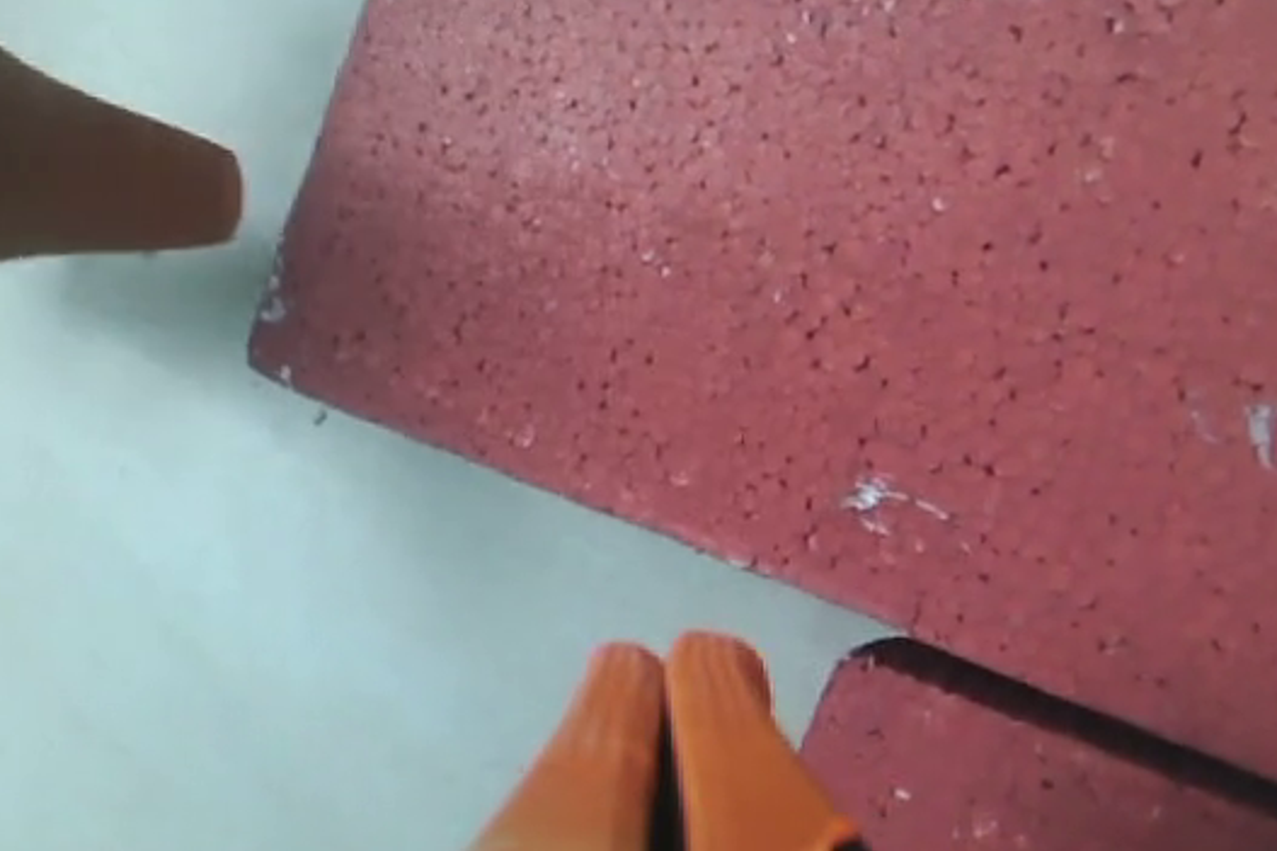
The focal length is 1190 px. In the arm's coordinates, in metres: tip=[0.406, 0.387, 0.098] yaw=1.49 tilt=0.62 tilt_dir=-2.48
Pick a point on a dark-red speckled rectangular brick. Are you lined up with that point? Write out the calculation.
Dark-red speckled rectangular brick: at (955, 255)
Where the gripper would land if it went straight down: (847, 662)
Gap right in the image ≈ 0.016 m
Gap up in the image ≈ 0.060 m
Image right, in the arm's axes = (cos(yaw), sin(yaw)) = (cos(1.49), sin(1.49)) = (0.081, 0.997)
Image up, in the arm's axes = (-sin(yaw), cos(yaw)) = (-0.997, 0.081)
Move = gap right × image right + gap up × image up = 0.016 × (0.081, 0.997) + 0.060 × (-0.997, 0.081) = (-0.059, 0.021) m
Goal = tip + move = (0.406, 0.387) + (-0.059, 0.021) = (0.347, 0.408) m
Distance to move = √((-0.059)² + 0.021²) = 0.063 m
Lined up (within 0.02 m)? 0.063 ≥ 0.02, so no
